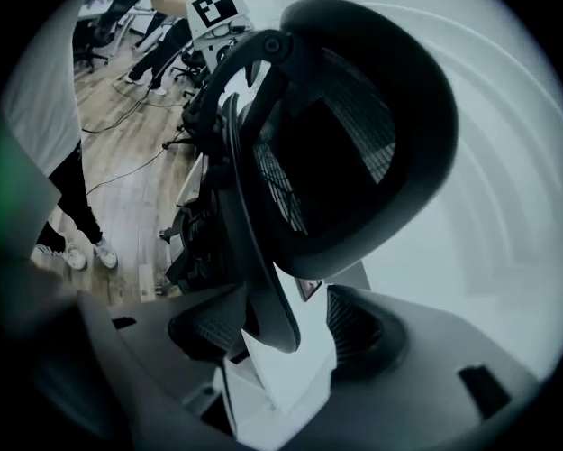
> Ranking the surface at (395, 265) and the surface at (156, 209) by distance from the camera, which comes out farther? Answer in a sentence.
The more distant is the surface at (156, 209).
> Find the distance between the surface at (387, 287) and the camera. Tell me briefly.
Estimated at 59.5 centimeters.
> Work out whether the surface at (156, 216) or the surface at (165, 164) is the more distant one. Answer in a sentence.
My answer is the surface at (165, 164).
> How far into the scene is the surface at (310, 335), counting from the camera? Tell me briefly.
48.0 centimeters, roughly.
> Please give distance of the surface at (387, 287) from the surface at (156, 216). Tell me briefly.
Just about 158.5 centimeters.
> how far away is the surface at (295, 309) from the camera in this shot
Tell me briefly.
Approximately 48.2 centimeters.
